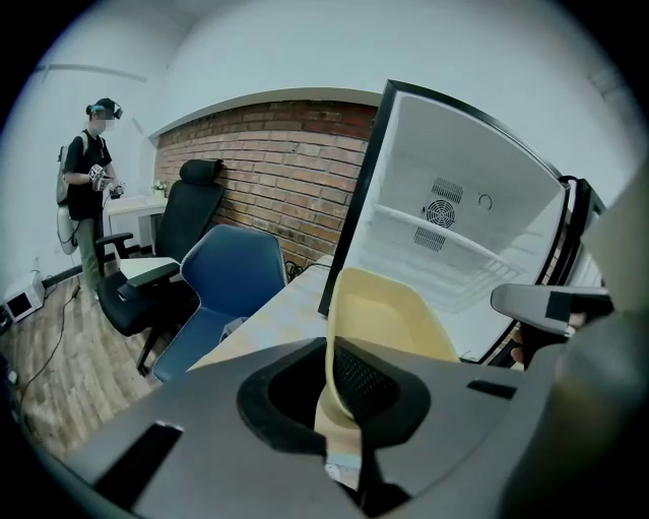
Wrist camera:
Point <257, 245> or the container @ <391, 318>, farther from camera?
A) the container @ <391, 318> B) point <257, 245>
B
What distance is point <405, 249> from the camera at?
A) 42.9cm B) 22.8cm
A
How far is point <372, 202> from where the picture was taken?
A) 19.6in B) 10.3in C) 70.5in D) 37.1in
B
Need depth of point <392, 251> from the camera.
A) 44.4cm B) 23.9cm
A
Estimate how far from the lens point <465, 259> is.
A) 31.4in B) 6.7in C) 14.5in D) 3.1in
C
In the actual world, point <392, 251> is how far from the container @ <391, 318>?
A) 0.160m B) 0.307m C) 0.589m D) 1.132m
B
